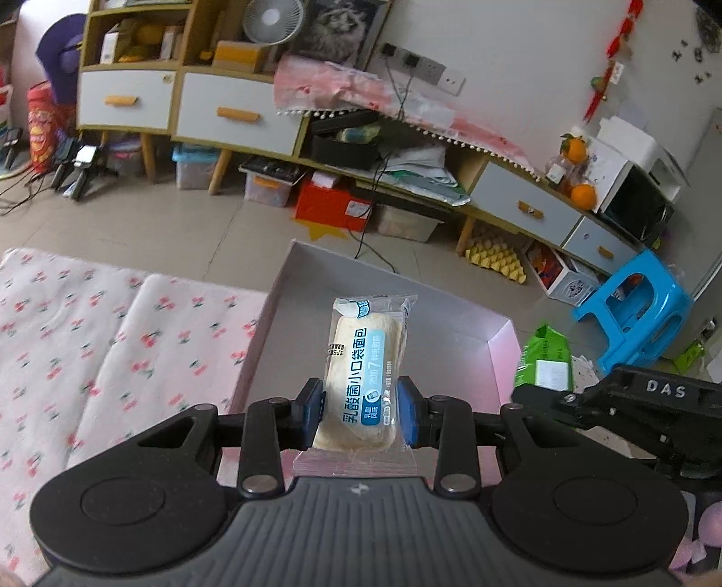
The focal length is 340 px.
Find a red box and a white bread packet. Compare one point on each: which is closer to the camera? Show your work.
Red box: at (332, 206), depth ≈ 97.4 cm
White bread packet: at (367, 375), depth ≈ 13.9 cm
Comparison: 13.9 < 97.4
Answer: white bread packet
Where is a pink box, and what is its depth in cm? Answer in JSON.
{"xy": [506, 357], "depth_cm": 32.8}
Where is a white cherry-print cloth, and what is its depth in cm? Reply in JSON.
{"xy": [113, 343], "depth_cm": 21.1}
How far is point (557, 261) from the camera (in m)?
1.21
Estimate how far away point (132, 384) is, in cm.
19.8
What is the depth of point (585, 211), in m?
0.99
